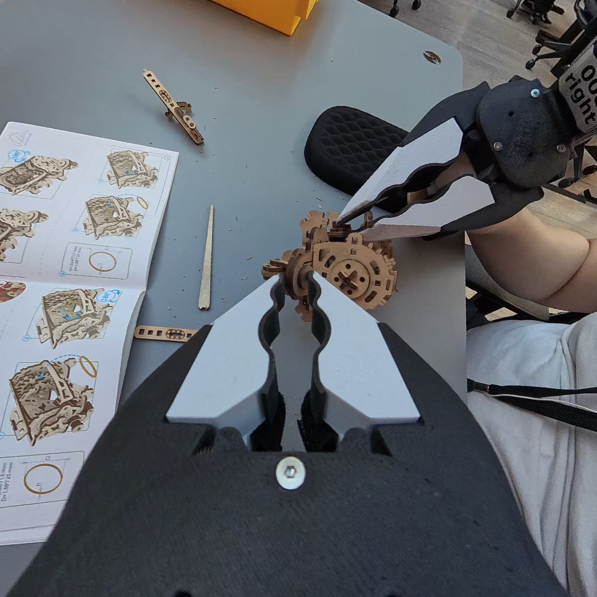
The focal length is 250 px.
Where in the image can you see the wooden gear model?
[349,278]

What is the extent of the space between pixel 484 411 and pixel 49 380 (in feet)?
1.190

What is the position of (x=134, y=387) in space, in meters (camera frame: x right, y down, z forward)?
(-0.115, 0.062, 0.176)

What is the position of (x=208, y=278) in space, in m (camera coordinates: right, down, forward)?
(-0.076, -0.017, 0.212)

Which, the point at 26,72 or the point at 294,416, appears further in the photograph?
the point at 26,72

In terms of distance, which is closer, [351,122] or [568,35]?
[351,122]

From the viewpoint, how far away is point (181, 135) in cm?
26.3

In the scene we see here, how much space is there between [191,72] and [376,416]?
1.338 feet

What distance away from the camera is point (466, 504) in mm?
49

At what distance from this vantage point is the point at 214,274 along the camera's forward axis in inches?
8.57

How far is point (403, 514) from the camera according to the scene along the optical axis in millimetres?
45

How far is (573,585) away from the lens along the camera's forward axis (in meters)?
0.191

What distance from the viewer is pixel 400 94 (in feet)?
1.257

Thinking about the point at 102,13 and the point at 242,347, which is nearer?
the point at 242,347

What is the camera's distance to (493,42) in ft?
7.842

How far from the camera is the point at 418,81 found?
0.408 m

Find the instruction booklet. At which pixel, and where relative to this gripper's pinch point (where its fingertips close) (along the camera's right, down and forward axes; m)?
(80,290), offset (-0.160, 0.009, 0.032)

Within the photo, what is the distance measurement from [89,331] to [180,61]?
0.335 meters

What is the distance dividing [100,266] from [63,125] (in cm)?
16.0
